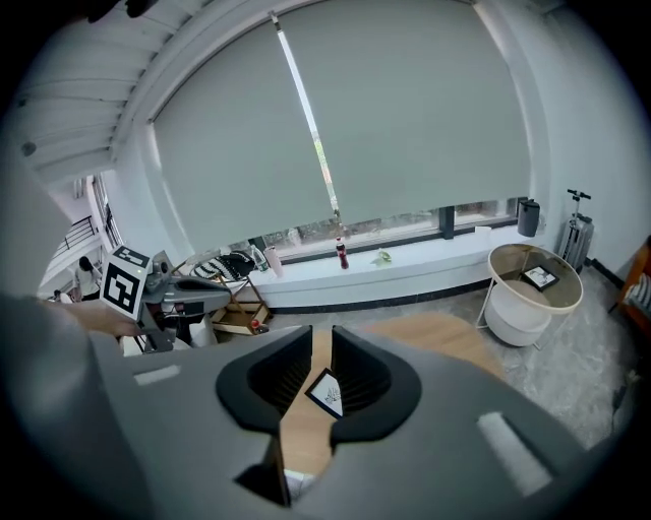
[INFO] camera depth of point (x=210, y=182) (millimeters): 1124
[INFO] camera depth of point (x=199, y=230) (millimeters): 1397
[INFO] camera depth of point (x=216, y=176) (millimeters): 1090
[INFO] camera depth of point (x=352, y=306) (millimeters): 1219
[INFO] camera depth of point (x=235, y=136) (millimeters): 914
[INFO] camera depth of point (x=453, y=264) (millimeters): 881
